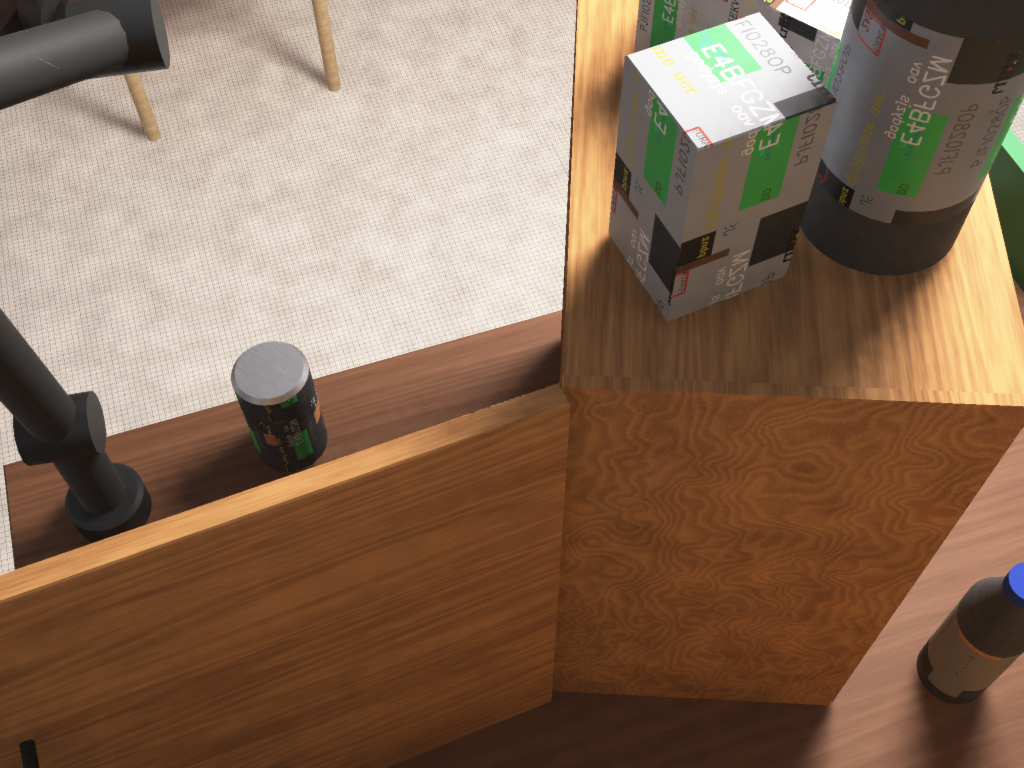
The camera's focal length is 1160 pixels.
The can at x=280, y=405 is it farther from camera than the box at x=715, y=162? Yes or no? Yes
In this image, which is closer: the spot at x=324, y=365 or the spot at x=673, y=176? Of the two, the spot at x=324, y=365 and the spot at x=673, y=176, the one nearest the camera is the spot at x=673, y=176.
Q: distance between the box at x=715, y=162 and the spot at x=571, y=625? The 3D distance between the box at x=715, y=162 and the spot at x=571, y=625 comes to 42.7 centimetres.
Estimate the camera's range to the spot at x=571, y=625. In this image, the depth of the spot at x=571, y=625 is roughly 83.0 centimetres.
